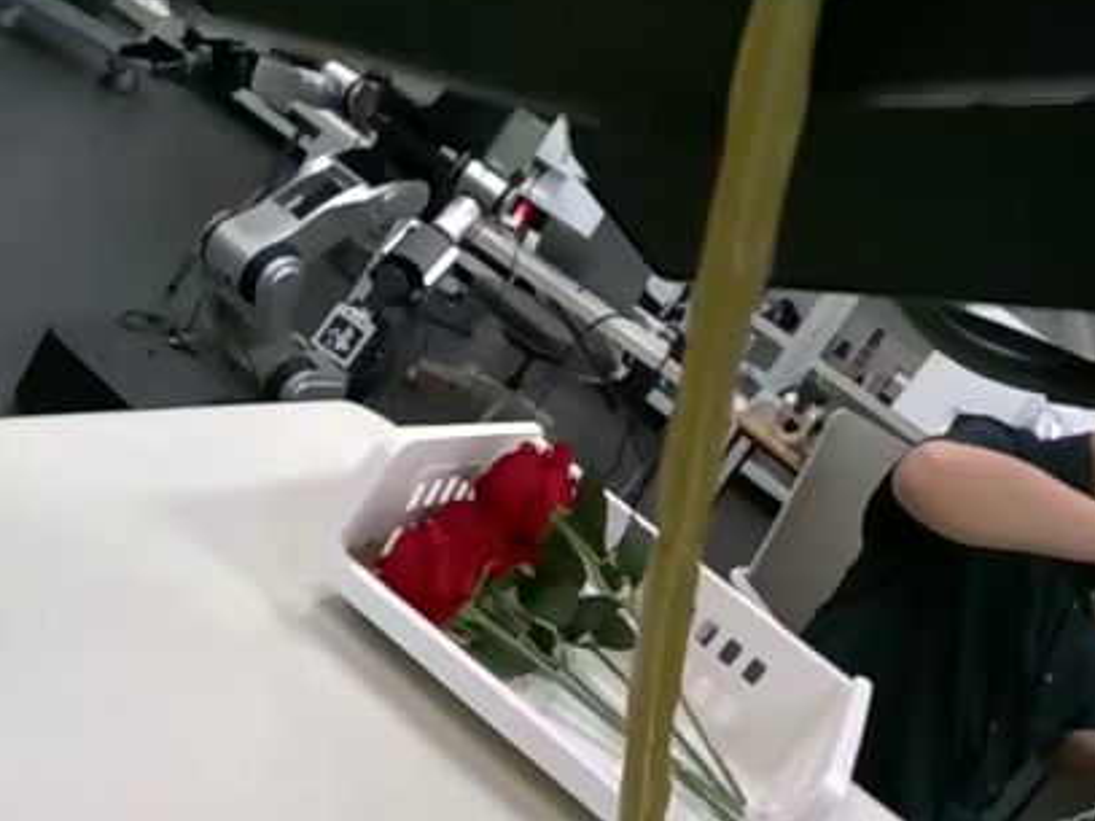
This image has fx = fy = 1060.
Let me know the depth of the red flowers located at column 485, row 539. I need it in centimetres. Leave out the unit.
75.0

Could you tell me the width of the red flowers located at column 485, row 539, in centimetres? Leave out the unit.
6.6

